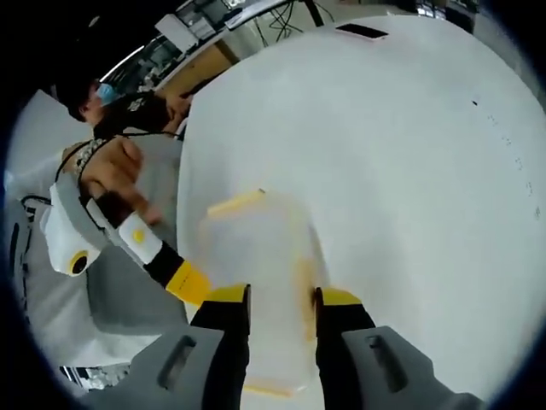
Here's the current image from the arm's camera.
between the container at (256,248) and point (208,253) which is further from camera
point (208,253)
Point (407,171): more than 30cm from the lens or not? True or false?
false
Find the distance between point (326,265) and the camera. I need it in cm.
17.7cm
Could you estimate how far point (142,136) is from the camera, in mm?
324mm
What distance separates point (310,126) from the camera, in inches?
9.3in
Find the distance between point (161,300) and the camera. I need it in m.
0.234m
